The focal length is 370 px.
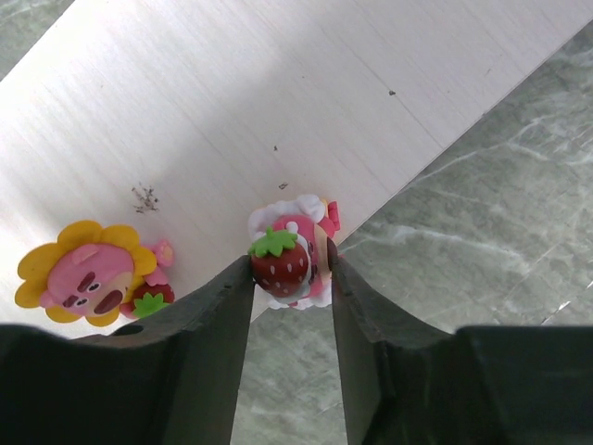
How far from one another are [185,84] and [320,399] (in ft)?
0.763

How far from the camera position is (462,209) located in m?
0.253

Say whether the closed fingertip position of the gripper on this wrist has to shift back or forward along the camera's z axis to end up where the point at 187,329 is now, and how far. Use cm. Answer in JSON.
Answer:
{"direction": "back", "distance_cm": 7.4}

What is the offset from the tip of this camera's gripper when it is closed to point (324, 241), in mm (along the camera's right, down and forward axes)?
(14, -10, 5)

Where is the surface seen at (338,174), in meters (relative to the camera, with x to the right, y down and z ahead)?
(0.019, -0.024, 0.195)

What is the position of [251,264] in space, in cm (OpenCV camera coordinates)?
(-1.9, 1.6, 13.5)

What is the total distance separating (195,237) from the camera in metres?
0.204

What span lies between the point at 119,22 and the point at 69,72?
40 millimetres

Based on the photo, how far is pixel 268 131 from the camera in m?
0.196

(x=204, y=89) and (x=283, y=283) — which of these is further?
(x=204, y=89)

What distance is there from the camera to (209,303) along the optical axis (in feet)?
0.308

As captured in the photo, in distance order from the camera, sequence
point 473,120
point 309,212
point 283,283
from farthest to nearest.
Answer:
point 473,120 → point 309,212 → point 283,283

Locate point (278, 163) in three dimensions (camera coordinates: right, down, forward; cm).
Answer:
(-1.3, -3.1, 19.7)

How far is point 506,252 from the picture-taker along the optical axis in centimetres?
25.2

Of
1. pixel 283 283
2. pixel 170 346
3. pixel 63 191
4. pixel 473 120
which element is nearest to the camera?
pixel 170 346

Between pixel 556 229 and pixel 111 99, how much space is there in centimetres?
29.5

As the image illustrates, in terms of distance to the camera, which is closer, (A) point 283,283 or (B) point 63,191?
(A) point 283,283

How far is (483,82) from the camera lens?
186mm

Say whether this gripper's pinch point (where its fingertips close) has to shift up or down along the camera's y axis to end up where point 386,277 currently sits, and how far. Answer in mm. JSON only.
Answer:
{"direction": "down", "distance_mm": 22}

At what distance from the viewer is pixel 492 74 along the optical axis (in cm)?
18.5

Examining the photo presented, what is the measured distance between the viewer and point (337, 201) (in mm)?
196

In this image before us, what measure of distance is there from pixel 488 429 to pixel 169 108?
8.20 inches

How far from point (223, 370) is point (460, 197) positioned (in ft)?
0.691

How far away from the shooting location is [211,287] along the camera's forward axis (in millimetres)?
107

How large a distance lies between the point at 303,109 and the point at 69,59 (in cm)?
13.6

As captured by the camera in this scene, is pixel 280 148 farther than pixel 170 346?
Yes

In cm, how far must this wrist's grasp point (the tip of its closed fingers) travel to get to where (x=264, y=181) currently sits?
6.5
